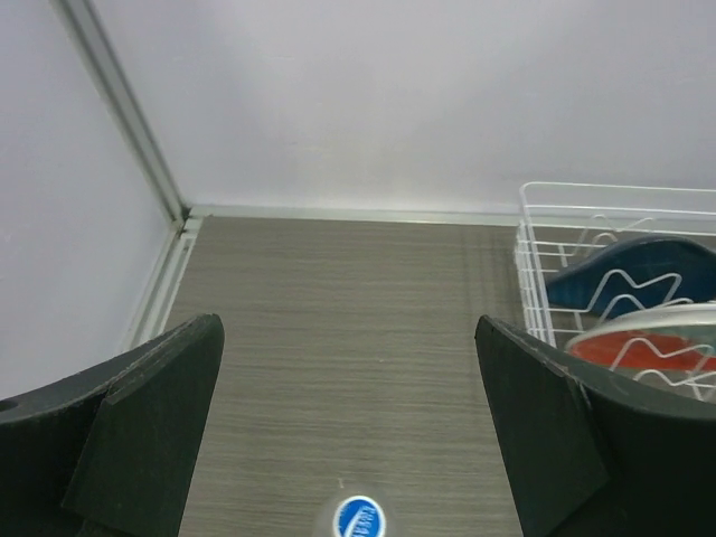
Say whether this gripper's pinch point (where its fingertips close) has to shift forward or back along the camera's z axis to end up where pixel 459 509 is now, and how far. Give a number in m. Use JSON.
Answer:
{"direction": "forward", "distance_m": 0.285}

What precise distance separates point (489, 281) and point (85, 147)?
52.5 centimetres

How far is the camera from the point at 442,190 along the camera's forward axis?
654 mm

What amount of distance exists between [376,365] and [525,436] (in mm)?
424

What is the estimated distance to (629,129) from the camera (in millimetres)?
553

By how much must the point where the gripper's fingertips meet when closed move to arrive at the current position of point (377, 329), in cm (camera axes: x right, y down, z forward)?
(2.7, 5.5, 40.6)

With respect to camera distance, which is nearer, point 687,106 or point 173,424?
point 173,424

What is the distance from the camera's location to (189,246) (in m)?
0.647

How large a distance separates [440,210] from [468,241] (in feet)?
0.226

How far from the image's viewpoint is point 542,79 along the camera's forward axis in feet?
1.673

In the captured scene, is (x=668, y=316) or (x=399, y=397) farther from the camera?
(x=399, y=397)

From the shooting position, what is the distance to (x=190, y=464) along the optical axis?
4.81 inches

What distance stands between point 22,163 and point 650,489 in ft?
1.728

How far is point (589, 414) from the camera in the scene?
0.080m

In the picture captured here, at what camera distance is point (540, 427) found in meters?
0.101

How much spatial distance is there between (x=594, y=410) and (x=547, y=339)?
16.69 inches

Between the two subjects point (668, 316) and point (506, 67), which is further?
point (506, 67)

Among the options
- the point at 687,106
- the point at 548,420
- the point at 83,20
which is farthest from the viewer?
the point at 687,106

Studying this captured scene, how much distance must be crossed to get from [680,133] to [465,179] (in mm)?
271

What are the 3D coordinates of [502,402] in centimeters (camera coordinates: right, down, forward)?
(4.1, 3.8, 12.6)

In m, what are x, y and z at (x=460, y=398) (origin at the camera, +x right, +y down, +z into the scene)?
(0.116, 0.146, 0.501)

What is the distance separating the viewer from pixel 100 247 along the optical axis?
535 millimetres

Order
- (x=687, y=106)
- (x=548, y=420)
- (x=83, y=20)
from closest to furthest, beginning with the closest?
(x=548, y=420) < (x=83, y=20) < (x=687, y=106)

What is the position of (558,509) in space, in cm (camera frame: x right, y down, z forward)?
(4.3, 5.1, 9.3)

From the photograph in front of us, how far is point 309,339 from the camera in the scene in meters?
0.549

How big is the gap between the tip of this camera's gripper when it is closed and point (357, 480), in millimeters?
362

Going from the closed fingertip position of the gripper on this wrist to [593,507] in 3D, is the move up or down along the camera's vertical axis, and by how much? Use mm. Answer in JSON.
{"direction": "down", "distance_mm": 25}
